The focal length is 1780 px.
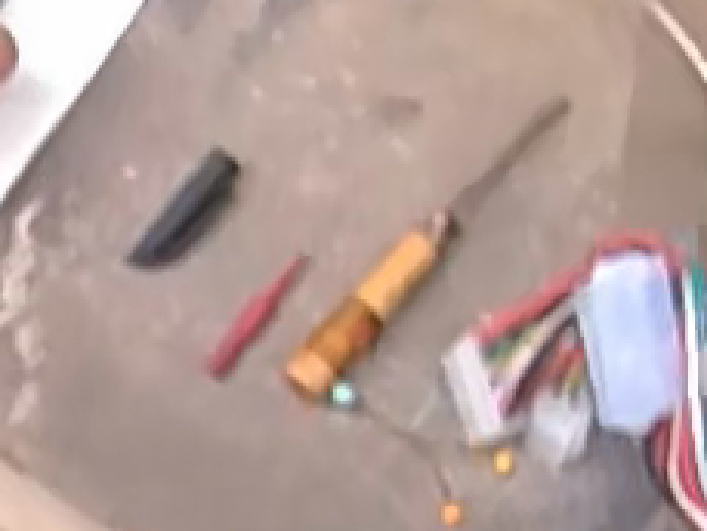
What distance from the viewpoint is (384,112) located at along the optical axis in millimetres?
659

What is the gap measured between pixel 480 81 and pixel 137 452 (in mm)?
186

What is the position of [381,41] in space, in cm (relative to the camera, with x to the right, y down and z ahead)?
(1.1, -8.4, 66.9)

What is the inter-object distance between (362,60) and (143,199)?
97 millimetres

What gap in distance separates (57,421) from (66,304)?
0.046 metres

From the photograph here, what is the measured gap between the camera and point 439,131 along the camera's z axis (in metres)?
0.652

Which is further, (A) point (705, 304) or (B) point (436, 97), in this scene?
(B) point (436, 97)

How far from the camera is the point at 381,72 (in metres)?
0.664

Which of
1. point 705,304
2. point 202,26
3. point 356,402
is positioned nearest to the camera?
point 705,304

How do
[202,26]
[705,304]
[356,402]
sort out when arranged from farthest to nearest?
[202,26], [356,402], [705,304]

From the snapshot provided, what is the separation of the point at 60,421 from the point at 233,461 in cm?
6.1

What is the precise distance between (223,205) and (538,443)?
0.146 meters

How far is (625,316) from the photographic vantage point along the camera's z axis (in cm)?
42.5

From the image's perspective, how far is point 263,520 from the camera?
598 millimetres

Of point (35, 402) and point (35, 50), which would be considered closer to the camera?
point (35, 402)

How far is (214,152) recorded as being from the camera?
649 millimetres

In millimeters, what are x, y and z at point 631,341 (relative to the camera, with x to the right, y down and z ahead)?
(67, 18, 428)

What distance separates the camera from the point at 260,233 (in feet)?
2.106

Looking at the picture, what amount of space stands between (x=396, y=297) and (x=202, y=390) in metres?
0.075

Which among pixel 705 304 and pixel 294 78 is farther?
pixel 294 78

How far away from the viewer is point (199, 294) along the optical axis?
2.079ft

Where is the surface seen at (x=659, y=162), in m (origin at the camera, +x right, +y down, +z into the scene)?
(0.106, -0.036, 0.611)

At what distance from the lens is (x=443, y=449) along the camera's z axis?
1.972 ft
